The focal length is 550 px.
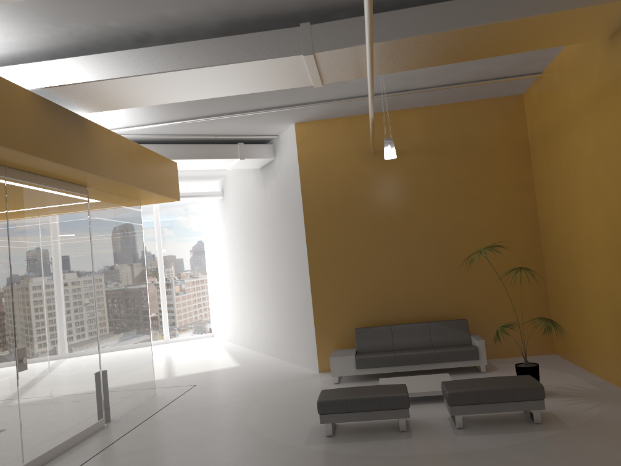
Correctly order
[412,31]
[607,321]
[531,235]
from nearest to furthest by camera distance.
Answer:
[412,31] < [607,321] < [531,235]

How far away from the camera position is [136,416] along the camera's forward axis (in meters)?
7.84

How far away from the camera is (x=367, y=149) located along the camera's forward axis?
9778 millimetres

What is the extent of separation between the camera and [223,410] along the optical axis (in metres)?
7.66

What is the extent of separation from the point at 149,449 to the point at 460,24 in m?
5.64

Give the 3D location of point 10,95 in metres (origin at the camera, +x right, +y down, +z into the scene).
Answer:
(-2.93, -1.34, 5.37)

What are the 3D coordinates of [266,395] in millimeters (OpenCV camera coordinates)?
(-668, 2469, 8303)

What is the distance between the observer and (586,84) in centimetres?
683

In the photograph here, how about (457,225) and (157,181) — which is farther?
(457,225)

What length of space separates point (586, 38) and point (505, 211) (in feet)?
12.6

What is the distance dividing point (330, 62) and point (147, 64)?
6.28ft

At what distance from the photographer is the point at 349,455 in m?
5.38

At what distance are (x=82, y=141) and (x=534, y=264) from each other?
24.0 ft

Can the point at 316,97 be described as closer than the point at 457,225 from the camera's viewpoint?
Yes

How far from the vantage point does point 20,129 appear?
5464 millimetres

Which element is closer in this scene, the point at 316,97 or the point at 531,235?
the point at 316,97

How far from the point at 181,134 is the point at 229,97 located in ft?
7.13

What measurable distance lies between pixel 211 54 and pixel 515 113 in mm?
6007

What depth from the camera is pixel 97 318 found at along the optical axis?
24.7 feet

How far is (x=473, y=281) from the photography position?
9450 mm

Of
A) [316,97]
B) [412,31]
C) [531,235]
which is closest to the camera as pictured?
[412,31]

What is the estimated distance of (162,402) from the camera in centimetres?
859

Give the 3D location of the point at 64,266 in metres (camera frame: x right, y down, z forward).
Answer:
(-3.09, 0.43, 6.88)
